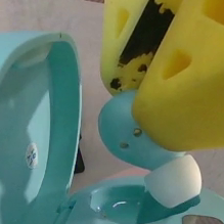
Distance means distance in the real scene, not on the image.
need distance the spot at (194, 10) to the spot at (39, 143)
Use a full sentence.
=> The vector from the spot at (194, 10) to the spot at (39, 143) has a length of 1.8 inches.
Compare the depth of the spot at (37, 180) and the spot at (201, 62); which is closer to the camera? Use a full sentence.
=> Of the two, the spot at (37, 180) and the spot at (201, 62), the one nearest the camera is the spot at (201, 62).
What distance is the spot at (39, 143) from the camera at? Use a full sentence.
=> In camera coordinates, the spot at (39, 143) has a depth of 3.6 inches.
